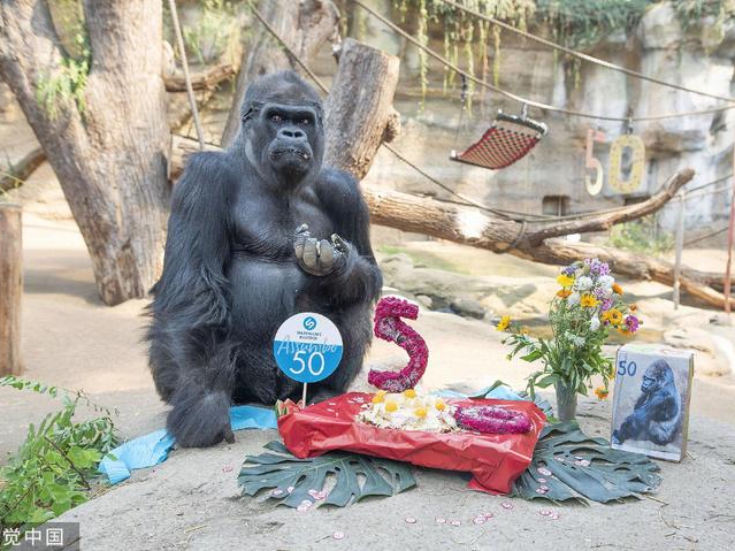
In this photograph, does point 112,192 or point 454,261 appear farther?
point 454,261

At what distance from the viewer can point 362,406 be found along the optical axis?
271 cm

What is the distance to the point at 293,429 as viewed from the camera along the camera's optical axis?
2.52 m

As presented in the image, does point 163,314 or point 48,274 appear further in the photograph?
point 48,274

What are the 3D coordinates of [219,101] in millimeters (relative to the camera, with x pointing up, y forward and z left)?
(3402, 13248, 2907)

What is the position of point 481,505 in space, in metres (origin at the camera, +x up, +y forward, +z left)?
(-0.73, 2.15, -0.36)

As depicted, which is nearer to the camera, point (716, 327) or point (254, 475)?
point (254, 475)

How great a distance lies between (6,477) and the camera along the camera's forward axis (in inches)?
115

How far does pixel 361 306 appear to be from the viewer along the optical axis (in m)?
3.19

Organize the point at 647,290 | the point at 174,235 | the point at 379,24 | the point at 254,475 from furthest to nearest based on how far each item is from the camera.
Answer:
the point at 379,24 → the point at 647,290 → the point at 174,235 → the point at 254,475

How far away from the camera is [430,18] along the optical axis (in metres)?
13.6

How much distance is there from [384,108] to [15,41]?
339 centimetres

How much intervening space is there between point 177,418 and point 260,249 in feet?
2.66

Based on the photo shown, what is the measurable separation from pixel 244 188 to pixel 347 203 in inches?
21.1

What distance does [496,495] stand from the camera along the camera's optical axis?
2225 millimetres

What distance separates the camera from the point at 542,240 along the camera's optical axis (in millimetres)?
8666

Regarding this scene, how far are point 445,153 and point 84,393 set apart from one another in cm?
1171

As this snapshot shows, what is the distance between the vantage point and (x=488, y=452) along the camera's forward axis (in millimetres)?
2246

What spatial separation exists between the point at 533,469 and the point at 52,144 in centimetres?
573

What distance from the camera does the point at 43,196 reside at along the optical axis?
1230 cm

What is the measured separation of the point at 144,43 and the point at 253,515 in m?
5.66

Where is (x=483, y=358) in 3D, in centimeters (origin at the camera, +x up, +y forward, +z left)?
(-69, 565, -97)

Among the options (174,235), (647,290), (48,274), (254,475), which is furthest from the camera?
(647,290)
